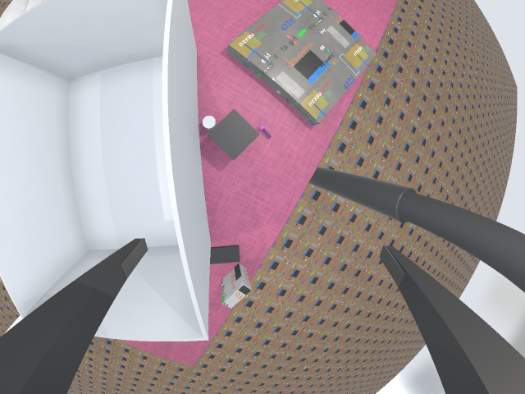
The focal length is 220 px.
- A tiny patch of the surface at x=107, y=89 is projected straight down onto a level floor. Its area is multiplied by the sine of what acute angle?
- ~90 degrees
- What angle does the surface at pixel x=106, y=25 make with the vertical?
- ~0 degrees
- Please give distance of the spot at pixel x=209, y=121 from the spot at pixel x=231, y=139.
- ~2.0 in
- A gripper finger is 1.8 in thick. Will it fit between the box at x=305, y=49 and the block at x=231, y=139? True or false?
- true
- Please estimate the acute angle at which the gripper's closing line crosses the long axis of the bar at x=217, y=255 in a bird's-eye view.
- ~3 degrees
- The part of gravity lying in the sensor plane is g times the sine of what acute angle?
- ~17 degrees
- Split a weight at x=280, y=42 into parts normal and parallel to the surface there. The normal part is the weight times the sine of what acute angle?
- ~90 degrees
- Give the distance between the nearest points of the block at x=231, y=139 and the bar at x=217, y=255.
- ~6.3 in
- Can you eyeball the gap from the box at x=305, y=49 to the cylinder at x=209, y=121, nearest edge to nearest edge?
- ~4.3 in
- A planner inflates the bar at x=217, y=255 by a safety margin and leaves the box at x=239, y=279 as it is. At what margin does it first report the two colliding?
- ~0.2 in
